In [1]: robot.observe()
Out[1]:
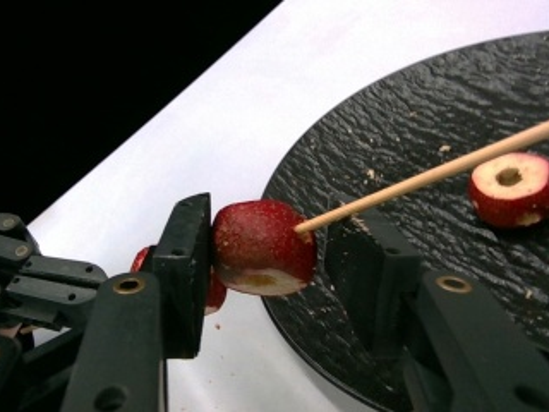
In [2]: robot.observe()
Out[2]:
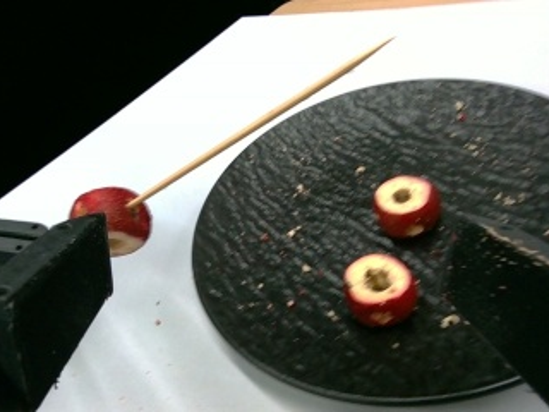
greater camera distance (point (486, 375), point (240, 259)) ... point (240, 259)
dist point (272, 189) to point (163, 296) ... 98 millimeters
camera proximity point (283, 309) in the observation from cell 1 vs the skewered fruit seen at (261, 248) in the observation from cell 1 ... the skewered fruit seen at (261, 248) in the observation from cell 1
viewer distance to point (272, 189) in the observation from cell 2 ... 248 millimeters
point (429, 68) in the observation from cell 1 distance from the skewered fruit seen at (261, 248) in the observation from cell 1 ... 196 millimeters
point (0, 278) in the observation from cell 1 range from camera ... 171 millimeters
